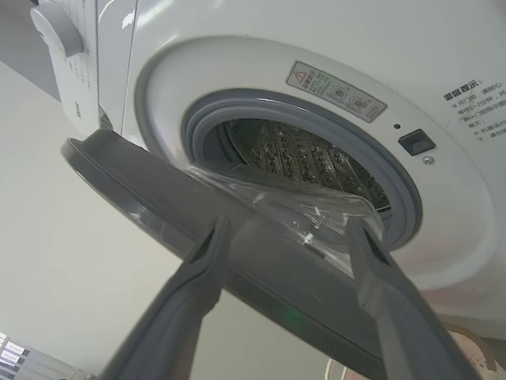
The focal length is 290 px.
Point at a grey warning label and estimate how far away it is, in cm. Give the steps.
Pixel: (312, 80)
Endpoints: (291, 70), (380, 113)
Size in pixels = √((380 - 291)² + (113 - 70)²) = 99 px
Physical size ≈ 7.8 cm
Depth = focal length × physical size / size in pixels = 290 × 7.8 / 99 = 22.8 cm
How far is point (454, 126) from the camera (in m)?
0.19
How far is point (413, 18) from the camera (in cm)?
14.7
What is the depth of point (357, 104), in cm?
23.1
